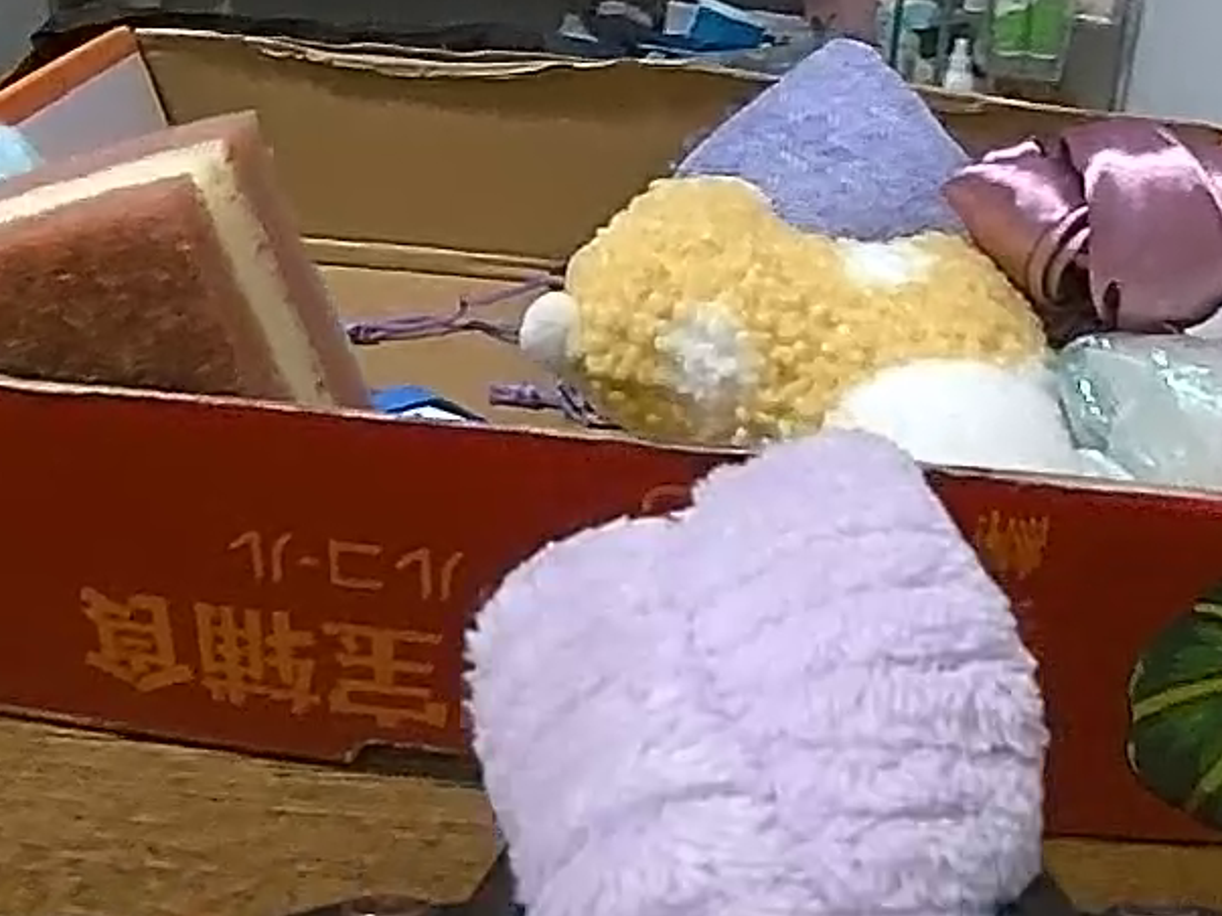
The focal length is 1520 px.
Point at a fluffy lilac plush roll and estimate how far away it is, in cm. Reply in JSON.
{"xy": [767, 805], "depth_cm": 10.9}
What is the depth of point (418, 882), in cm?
22.1
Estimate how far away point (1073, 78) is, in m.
1.89
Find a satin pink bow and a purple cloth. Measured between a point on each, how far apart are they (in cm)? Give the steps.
Satin pink bow: at (1121, 207), depth ≈ 28.7 cm
Purple cloth: at (837, 136), depth ≈ 37.9 cm
Offset across the image ≈ 6.2 cm
Depth offset = 37.9 − 28.7 = 9.2 cm
Total distance = √(offset across the image² + depth offset²) = √(6.2² + 9.2²) = 11.1 cm
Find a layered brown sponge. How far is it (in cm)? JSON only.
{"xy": [78, 288], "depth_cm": 19.7}
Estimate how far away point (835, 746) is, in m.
0.11
